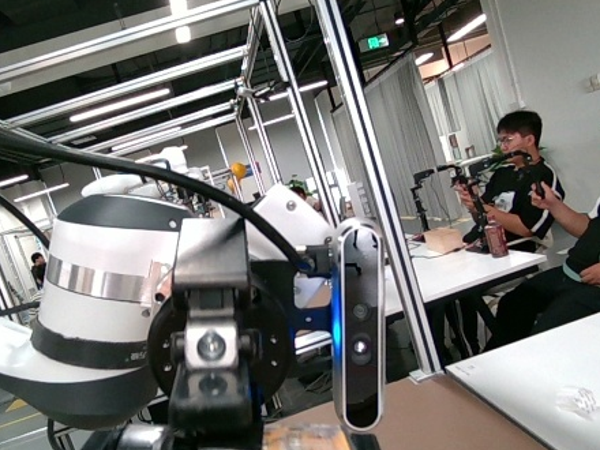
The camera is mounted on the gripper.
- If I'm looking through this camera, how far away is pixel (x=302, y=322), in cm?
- 23.8 centimetres or so.
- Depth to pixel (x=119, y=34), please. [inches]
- About 67.6 inches.
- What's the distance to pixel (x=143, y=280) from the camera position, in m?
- Pixel (x=143, y=280) sits about 0.303 metres away.
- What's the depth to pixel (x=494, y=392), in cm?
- I'd say 106.7 centimetres.
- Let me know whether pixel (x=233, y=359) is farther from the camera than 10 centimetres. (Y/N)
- Y.
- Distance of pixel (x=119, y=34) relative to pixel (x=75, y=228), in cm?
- That's roughly 159.9 centimetres.
